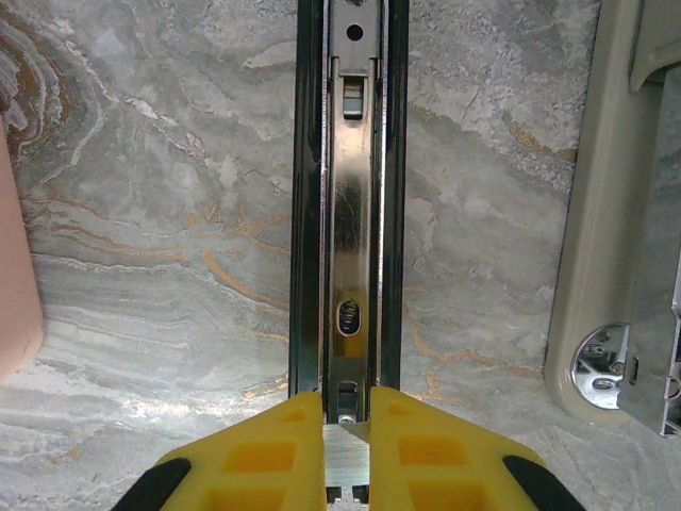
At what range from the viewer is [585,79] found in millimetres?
126

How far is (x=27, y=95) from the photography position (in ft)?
0.419

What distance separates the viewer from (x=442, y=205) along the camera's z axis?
13.2cm

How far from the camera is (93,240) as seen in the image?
0.134 m

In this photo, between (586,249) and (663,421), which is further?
(586,249)

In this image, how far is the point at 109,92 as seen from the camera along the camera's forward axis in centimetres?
12.7

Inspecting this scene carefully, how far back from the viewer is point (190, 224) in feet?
0.437

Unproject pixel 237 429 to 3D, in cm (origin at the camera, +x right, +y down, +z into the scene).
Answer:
(-1.9, 3.1, 7.4)

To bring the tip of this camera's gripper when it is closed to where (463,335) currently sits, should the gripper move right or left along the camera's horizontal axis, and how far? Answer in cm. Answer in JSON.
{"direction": "right", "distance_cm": 3.9}

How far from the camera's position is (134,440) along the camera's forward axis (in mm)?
144

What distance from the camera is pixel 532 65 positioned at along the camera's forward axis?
0.410 feet

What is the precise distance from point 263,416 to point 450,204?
0.086m

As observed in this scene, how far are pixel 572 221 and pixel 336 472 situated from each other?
0.101m

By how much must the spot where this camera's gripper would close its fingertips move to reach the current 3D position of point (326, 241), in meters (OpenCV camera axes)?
(-0.005, -0.039, 0.010)

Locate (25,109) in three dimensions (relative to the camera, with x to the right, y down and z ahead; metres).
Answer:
(-0.099, -0.046, 0.128)

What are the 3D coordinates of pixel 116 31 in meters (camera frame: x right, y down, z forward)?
(-0.068, -0.068, 0.125)

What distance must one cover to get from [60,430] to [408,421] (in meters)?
0.134

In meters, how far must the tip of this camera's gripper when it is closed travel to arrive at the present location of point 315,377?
0.018

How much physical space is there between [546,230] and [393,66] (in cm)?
7.2

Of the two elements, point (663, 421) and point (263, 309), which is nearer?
point (663, 421)

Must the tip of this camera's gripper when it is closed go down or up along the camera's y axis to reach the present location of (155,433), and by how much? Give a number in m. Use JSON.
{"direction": "down", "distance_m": 0.027}

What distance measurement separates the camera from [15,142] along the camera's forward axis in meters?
0.130

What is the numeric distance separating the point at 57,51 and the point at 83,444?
0.130 metres

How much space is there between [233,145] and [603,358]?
133 millimetres

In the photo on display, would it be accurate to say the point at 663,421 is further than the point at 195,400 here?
No
